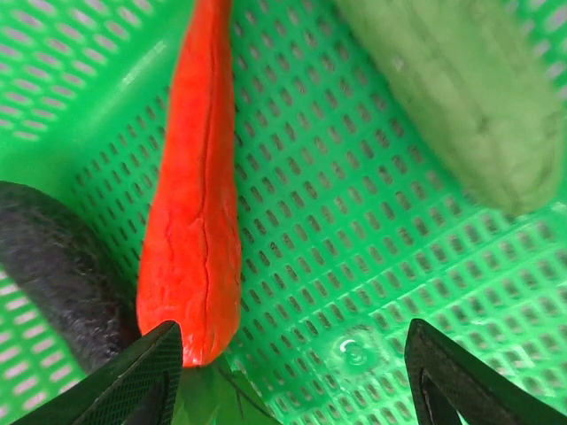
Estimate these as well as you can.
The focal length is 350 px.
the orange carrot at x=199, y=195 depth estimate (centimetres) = 12.1
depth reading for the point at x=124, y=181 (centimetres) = 16.1
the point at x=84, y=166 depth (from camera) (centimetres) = 16.7
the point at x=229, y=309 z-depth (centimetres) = 12.7
